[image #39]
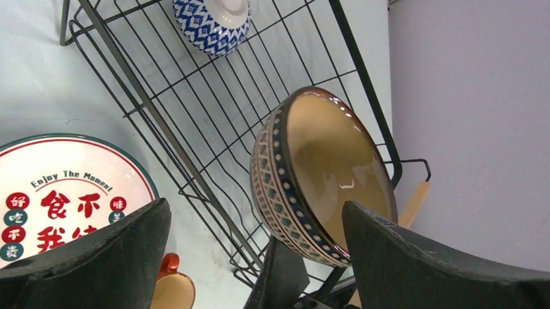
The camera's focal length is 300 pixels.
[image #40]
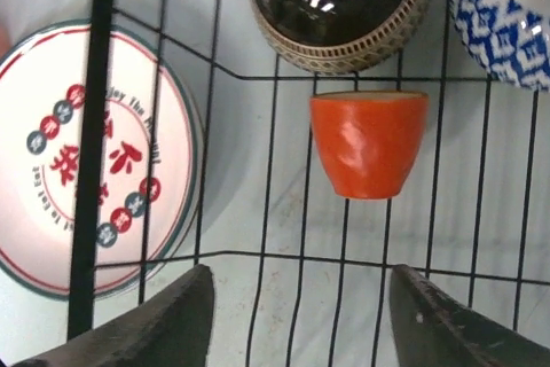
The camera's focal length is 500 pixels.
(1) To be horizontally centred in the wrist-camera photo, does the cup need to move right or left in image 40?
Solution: left
